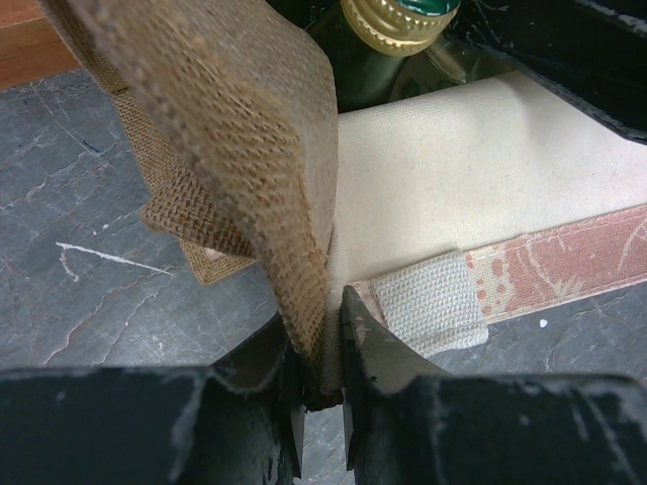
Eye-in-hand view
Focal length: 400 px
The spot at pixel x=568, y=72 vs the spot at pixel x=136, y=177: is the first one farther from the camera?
no
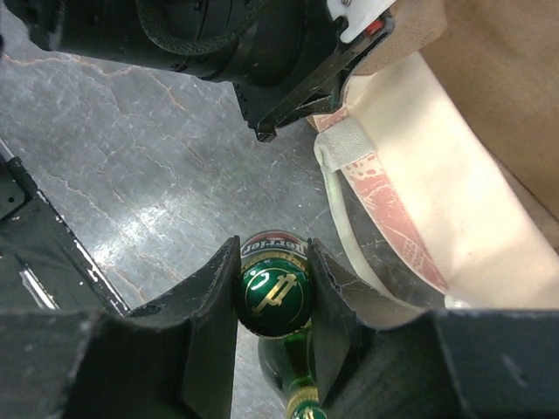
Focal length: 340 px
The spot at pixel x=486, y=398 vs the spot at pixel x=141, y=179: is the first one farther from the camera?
no
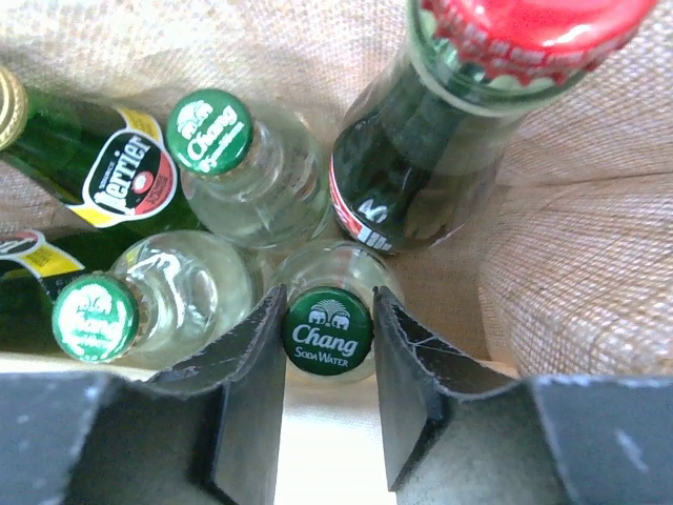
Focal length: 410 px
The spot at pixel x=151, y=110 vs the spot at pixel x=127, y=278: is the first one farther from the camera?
yes
